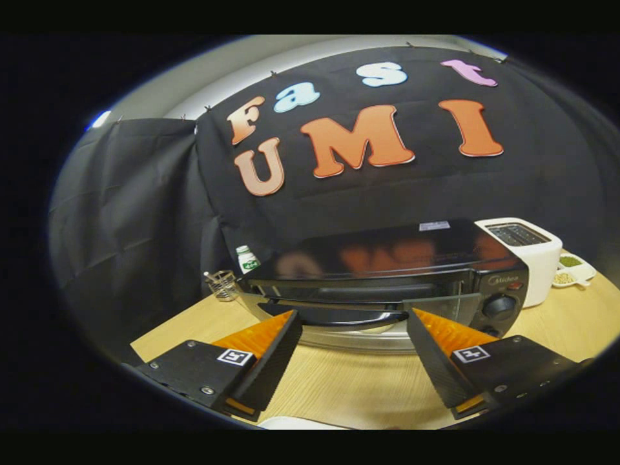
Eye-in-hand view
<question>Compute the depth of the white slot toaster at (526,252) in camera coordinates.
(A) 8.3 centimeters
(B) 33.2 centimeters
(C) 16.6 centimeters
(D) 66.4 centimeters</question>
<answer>(C) 16.6 centimeters</answer>
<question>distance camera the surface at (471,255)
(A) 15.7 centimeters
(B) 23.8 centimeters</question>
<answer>(A) 15.7 centimeters</answer>
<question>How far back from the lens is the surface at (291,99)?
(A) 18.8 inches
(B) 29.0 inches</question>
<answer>(B) 29.0 inches</answer>
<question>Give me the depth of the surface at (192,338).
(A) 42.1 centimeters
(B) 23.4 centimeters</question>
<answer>(A) 42.1 centimeters</answer>
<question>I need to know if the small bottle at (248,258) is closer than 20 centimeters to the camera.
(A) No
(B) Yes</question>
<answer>(A) No</answer>
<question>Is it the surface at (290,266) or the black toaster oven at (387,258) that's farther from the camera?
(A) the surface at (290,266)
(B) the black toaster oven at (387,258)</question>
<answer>(A) the surface at (290,266)</answer>
